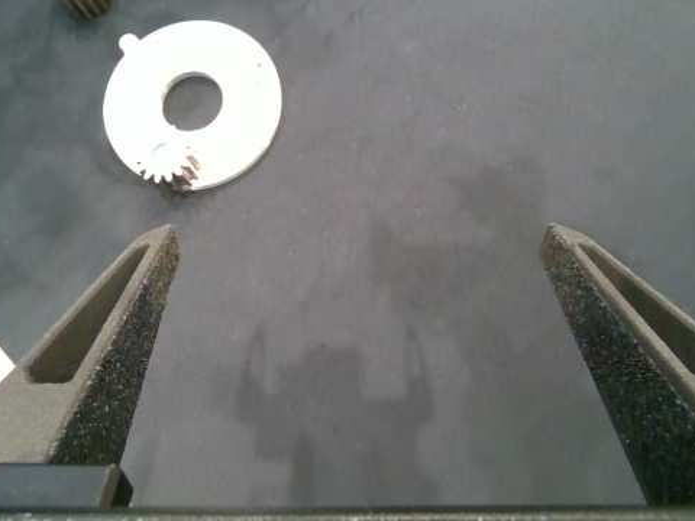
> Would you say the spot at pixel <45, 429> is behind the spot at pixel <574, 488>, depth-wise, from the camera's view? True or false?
false
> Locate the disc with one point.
<241, 112>
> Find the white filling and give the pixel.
There isn't a white filling in this view.
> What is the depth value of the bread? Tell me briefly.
I can't see the bread here.
